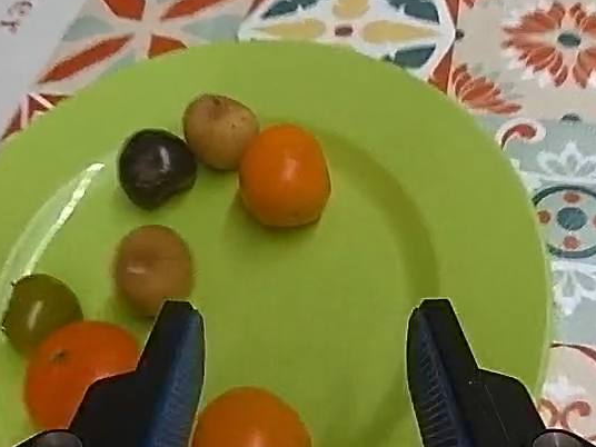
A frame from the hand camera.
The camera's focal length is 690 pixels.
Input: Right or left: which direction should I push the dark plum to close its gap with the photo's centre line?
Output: right
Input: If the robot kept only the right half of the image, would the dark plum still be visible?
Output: no
